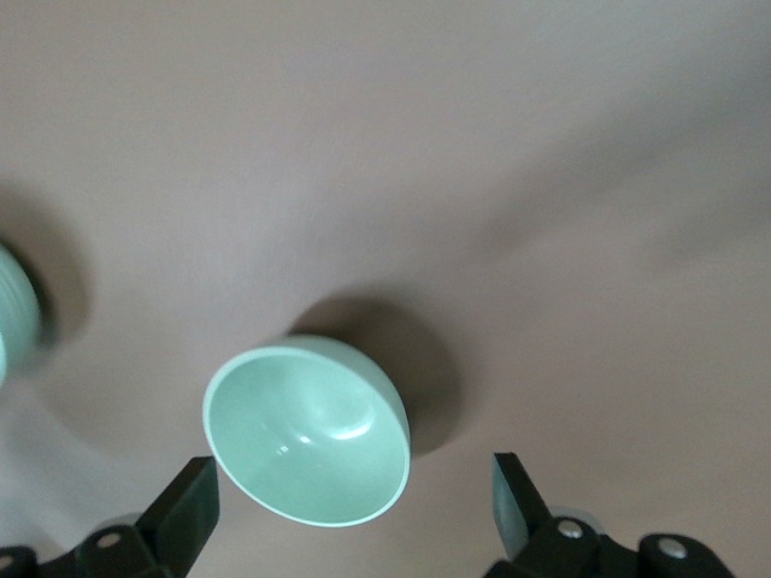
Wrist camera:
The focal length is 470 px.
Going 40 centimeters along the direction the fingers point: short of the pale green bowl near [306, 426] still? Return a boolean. false
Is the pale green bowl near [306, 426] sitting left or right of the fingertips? left
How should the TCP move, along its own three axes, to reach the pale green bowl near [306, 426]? left 4.7 centimeters / down 5.8 centimeters / forward 16.6 centimeters
